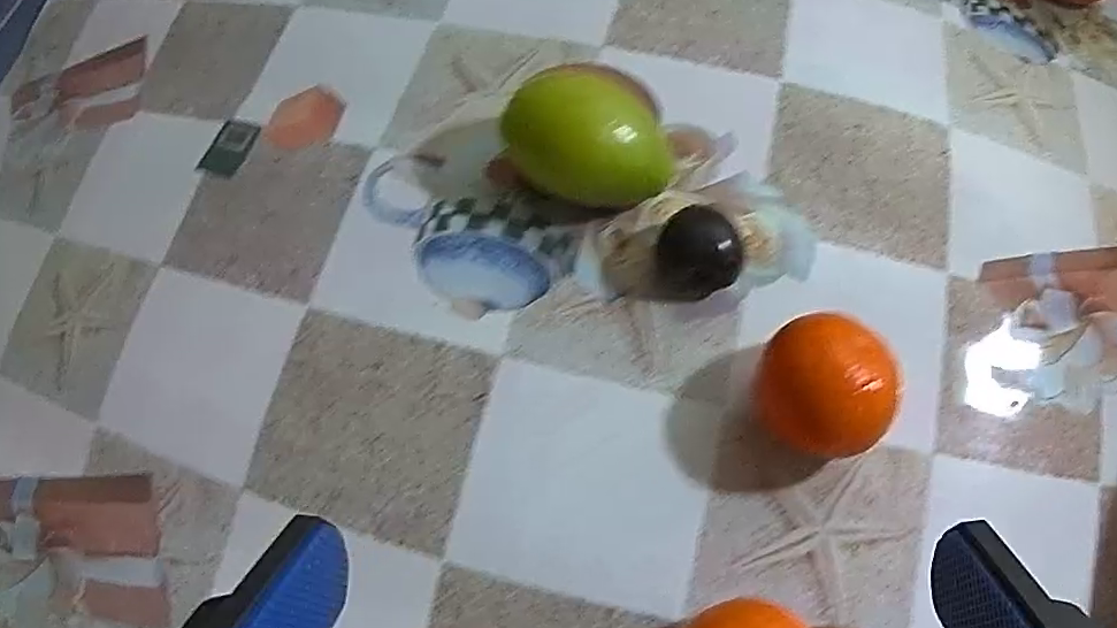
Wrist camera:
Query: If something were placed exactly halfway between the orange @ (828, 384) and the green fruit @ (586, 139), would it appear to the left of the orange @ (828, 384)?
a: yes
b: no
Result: a: yes
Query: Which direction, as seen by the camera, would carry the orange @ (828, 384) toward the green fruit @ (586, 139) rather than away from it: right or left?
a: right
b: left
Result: b: left
